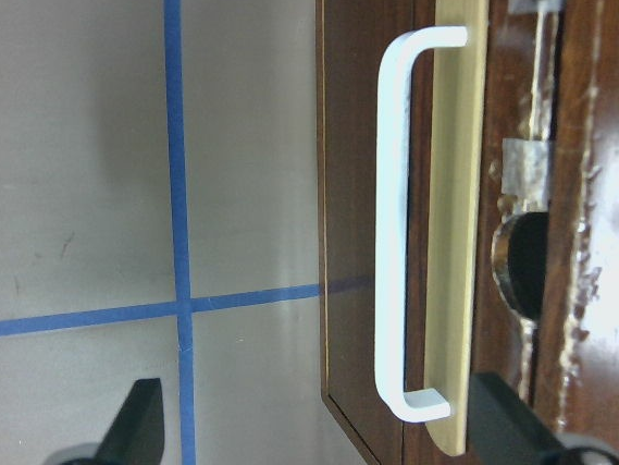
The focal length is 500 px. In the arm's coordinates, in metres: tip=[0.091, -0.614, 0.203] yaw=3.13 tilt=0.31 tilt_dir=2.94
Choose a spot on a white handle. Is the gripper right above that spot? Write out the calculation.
White handle: pixel (417, 405)
Where the gripper would land: (208, 244)
Offset right in the image: about 0.062 m
Offset up in the image: about -0.040 m
Image right, in the arm's axes = (cos(yaw), sin(yaw)) = (cos(3.13), sin(3.13)) = (-1.000, 0.012)
Image up, in the arm's axes = (-sin(yaw), cos(yaw)) = (-0.012, -1.000)
Move = offset right * image right + offset up * image up = 0.062 * (-1.000, 0.012) + (-0.040) * (-0.012, -1.000) = (-0.062, 0.041) m
New position = tip + move = (0.091, -0.614) + (-0.062, 0.041) = (0.029, -0.573) m
Length of the move = sqrt((-0.062)^2 + 0.041^2) = 0.074 m
Lined up (within 0.02 m)? 0.074 >= 0.02, so no
